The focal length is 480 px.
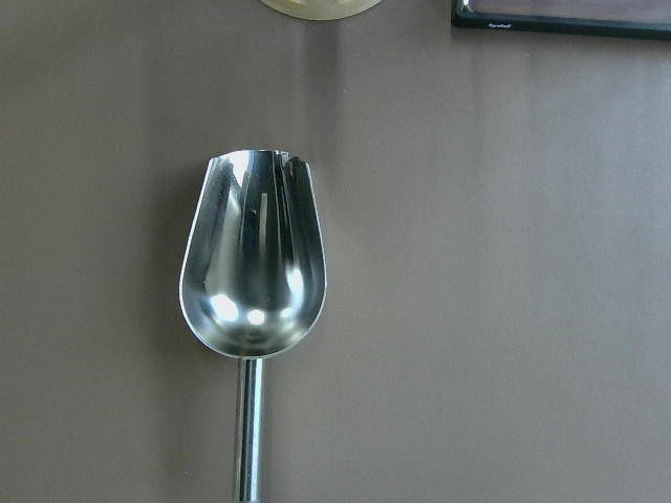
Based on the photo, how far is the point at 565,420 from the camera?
0.363m

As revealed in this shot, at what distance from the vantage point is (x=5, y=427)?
14.26 inches

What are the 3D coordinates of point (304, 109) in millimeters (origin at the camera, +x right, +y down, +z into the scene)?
(-24, -103, 354)

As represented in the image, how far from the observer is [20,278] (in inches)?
14.10

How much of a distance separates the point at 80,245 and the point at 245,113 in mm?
156

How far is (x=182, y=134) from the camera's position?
35.5cm

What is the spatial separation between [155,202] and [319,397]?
0.188 m

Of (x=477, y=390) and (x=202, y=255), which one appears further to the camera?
(x=477, y=390)

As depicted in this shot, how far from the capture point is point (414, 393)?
36.2 centimetres

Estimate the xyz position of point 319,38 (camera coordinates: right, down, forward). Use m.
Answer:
(-0.013, -0.154, 0.352)

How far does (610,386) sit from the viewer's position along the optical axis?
36.2cm

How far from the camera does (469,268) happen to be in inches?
14.10

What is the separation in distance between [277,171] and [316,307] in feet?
0.324

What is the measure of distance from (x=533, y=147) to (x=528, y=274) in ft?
0.306

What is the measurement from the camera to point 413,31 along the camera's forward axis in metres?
0.352

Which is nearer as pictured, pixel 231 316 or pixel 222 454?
pixel 231 316

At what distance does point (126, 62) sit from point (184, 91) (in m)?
0.047

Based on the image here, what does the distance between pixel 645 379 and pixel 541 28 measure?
27.1cm

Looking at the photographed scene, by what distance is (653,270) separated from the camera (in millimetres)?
358

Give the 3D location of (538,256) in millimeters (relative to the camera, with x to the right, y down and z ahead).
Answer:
(149, 5, 358)
